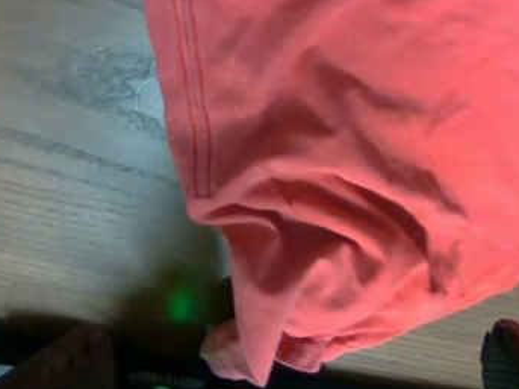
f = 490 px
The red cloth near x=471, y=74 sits 182 millimeters from the gripper's fingertips.
